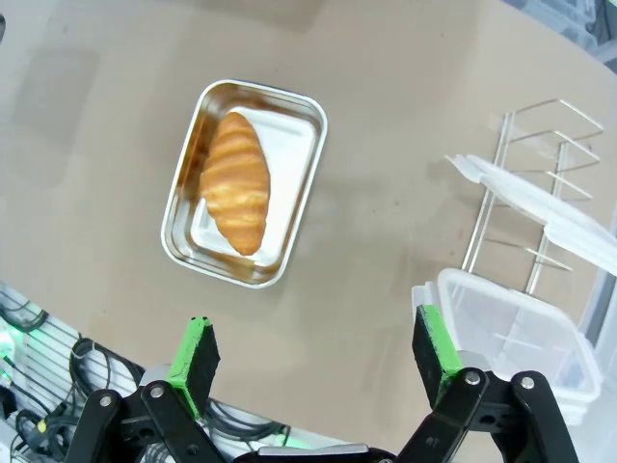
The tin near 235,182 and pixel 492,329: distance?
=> about 27.5 centimetres
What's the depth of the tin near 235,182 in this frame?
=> about 32.4 centimetres
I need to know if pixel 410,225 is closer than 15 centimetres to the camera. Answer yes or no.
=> no
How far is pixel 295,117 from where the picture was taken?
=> about 35.9 centimetres
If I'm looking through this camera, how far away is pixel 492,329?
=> about 28.4 centimetres
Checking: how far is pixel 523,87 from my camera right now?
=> about 33.9 centimetres
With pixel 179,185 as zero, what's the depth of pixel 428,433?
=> about -25.2 centimetres
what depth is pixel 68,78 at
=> about 36.8 centimetres
